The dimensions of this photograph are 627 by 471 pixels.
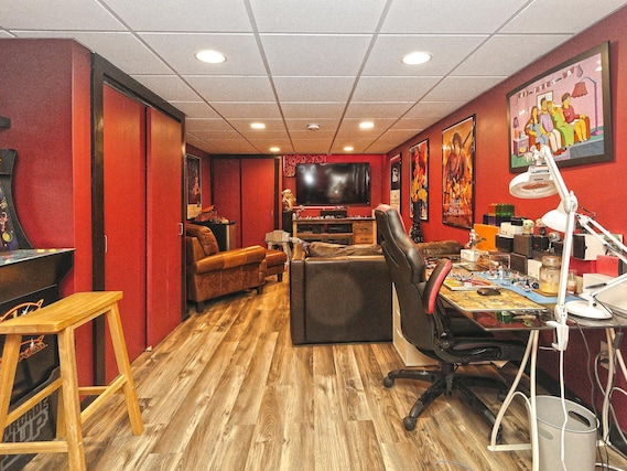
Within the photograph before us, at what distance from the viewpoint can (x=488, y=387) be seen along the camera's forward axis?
7.64 feet

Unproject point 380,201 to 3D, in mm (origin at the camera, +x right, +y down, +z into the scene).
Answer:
(1412, -717, 7734)

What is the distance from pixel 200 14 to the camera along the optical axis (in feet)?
6.24

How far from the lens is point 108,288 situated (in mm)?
2549

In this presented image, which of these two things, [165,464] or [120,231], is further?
[120,231]

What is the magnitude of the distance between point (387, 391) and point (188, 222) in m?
4.82

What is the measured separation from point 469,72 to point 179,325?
3543 millimetres

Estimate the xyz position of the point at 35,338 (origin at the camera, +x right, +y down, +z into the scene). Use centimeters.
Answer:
(-140, 52, 184)

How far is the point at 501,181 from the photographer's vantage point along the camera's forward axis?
3107 mm

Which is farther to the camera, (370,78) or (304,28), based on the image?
(370,78)

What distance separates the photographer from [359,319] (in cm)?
331

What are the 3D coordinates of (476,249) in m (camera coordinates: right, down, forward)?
(1.40, 0.12, 3.16)

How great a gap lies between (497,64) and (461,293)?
175 cm

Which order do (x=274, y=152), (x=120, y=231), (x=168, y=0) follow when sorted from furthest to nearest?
(x=274, y=152) → (x=120, y=231) → (x=168, y=0)

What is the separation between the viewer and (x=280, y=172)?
7.63 meters

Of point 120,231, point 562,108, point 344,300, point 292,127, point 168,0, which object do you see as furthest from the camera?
point 292,127

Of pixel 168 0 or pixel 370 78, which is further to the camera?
pixel 370 78

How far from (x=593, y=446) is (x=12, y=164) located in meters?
3.10

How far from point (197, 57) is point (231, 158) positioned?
5177 millimetres

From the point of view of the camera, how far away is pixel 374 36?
2.18m

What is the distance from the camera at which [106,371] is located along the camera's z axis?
257 cm

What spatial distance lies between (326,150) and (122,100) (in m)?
4.52

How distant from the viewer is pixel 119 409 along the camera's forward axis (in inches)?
89.2
